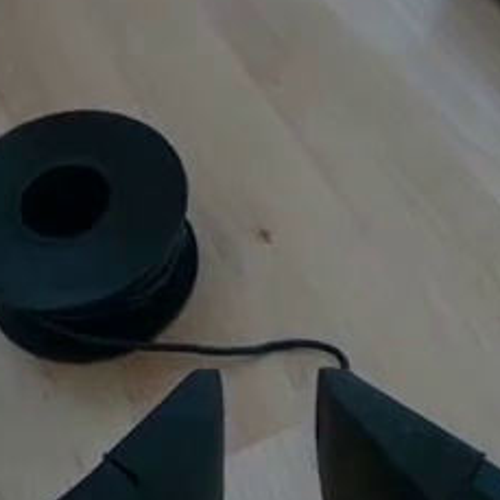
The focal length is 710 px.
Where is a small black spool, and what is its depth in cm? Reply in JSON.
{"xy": [68, 230], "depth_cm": 19.9}
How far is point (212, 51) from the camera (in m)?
0.268
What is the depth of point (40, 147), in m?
0.201
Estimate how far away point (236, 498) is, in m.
0.179
